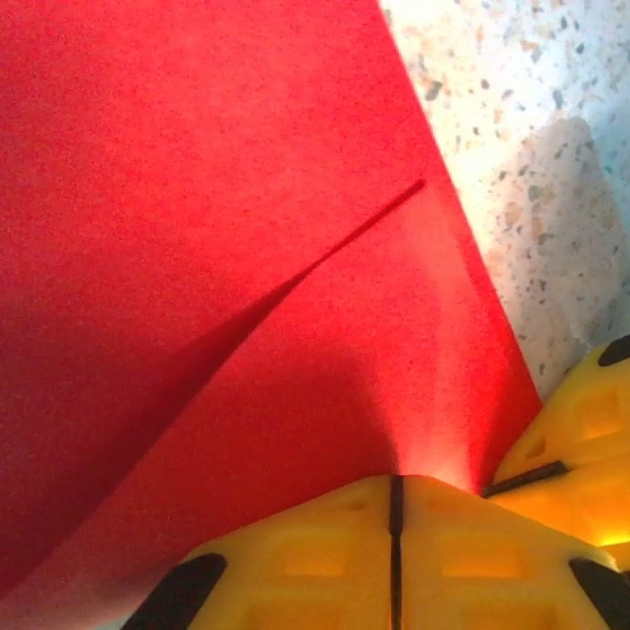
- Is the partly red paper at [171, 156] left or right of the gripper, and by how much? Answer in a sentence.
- Measured sideways from the fingers, the position of the partly red paper at [171, 156] is 0.026 m left.
